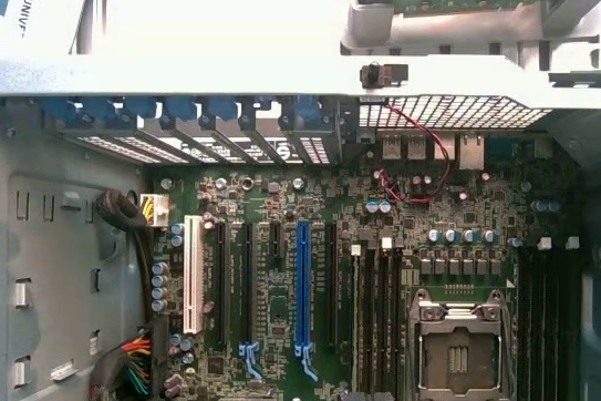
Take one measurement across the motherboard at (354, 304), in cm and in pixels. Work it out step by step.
Real size ~ 31.9 cm
Edge pixels: (153, 307), (578, 301)
Apparent size = sqrt((578 - 153)**2 + (307 - 301)**2) = 425 px
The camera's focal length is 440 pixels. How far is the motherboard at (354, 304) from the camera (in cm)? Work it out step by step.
Distance from the camera = focal length * real size / apparent size = 440 * 31.9 / 425 = 33.0 cm
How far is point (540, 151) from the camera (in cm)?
30.5
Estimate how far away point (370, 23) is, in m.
0.321
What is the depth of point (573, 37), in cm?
34.3
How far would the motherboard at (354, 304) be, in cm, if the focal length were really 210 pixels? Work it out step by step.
Distance from the camera = focal length * real size / apparent size = 210 * 31.9 / 425 = 15.8 cm
